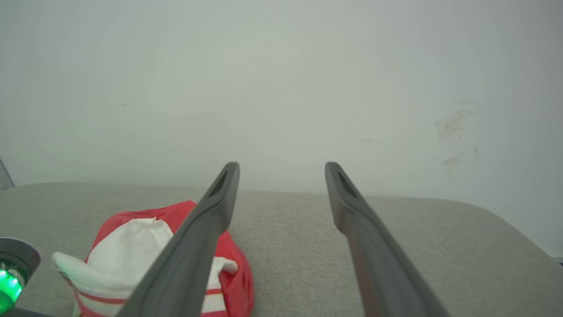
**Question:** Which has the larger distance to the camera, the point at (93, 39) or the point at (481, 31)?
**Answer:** In this photo, of the point at (93, 39) and the point at (481, 31), the more distant one is the point at (93, 39).

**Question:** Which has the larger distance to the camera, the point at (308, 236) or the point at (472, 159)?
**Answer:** In this photo, of the point at (308, 236) and the point at (472, 159), the more distant one is the point at (472, 159).

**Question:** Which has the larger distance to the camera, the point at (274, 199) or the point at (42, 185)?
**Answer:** In this photo, of the point at (274, 199) and the point at (42, 185), the more distant one is the point at (42, 185).

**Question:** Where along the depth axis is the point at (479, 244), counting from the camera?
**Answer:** The distance between the lens and the point at (479, 244) is 29.1 cm.

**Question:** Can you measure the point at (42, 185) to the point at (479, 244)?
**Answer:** Measured in 3D, the distance from the point at (42, 185) to the point at (479, 244) is 89.9 cm.

